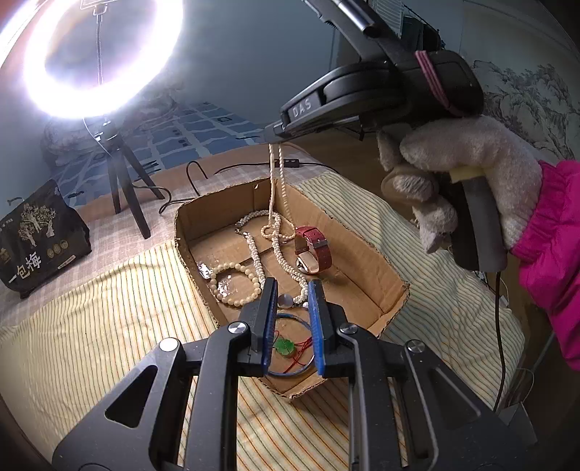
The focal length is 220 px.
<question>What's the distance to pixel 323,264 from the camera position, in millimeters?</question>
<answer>About 252 millimeters from the camera.</answer>
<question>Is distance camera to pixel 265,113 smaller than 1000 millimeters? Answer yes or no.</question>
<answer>no</answer>
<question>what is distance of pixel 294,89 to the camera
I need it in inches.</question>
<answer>Close to 66.6 inches.</answer>
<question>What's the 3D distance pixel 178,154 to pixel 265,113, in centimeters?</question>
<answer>That's roughly 135.4 centimeters.</answer>
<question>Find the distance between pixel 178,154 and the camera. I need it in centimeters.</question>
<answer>It's roughly 60.0 centimeters from the lens.</answer>
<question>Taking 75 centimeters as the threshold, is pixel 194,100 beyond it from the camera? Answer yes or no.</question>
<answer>yes</answer>
